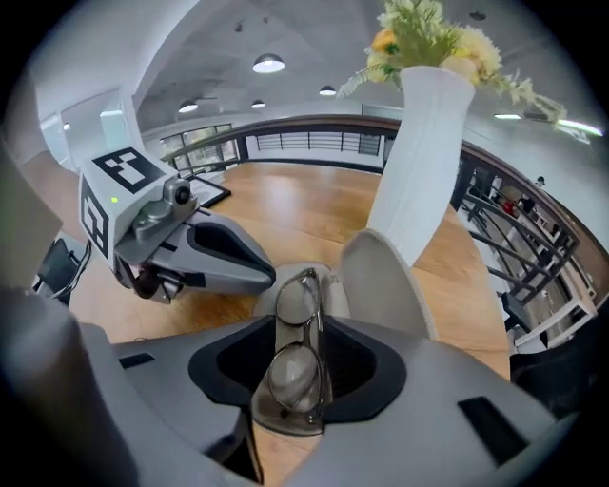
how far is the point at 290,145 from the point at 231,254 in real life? About 7386 mm.
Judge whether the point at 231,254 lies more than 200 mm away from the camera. Nope.
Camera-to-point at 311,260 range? About 209 mm.
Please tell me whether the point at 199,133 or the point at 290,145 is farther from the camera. The point at 290,145.
